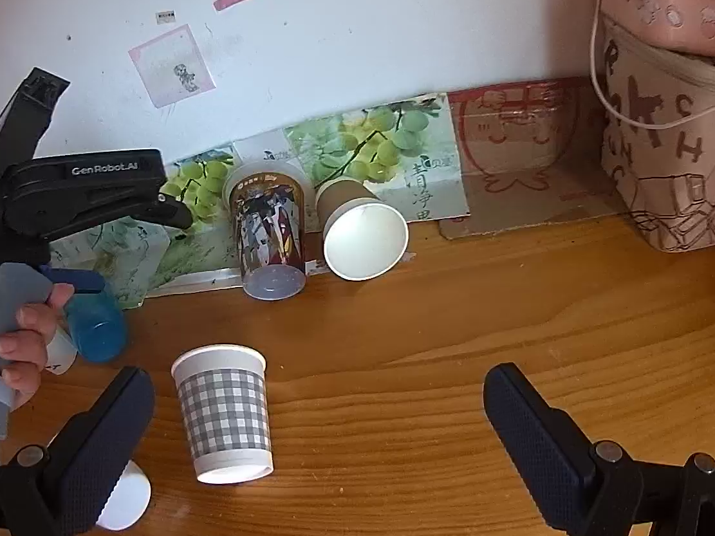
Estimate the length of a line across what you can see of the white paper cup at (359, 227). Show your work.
Physical size ≈ 6.9 cm
Edge pixels: (323, 233), (406, 221)
Size in the image = √((406 − 323)² + (233 − 221)²) = 84 px
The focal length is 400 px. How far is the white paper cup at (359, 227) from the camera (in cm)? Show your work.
Distance from the camera = focal length × physical size / size in the image = 400 × 6.9 / 84 = 32.9 cm
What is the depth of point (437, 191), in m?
0.385
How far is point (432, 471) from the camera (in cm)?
21.9
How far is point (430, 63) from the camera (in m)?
0.310
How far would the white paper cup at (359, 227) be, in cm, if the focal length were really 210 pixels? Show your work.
Distance from the camera = focal length × physical size / size in the image = 210 × 6.9 / 84 = 17.2 cm
